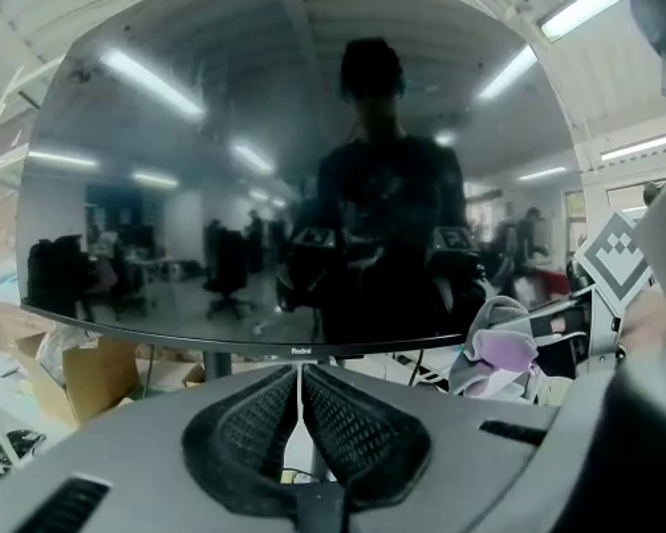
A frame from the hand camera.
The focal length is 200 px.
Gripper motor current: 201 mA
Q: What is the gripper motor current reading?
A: The gripper motor current is 201 mA.
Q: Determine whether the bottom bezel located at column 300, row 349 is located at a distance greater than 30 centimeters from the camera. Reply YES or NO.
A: NO
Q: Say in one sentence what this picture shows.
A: A gripper with black textured fingers is in front of a dark monitor that reflects a person and a room with ceiling lights.
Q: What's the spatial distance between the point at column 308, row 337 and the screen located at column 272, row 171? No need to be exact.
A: That's roughly 20 centimeters.
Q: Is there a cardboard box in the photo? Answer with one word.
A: Yes
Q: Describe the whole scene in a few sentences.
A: A large, switched-off monitor fills much of the view, and its glossy surface reflects a person holding equipment in a room with chairs and long ceiling lights. Below it are the black, textured fingers of a gripper on a grey body. A cardboard box sits to the left, and to the right there is a grey and purple object next to a tag with a checkered pattern.
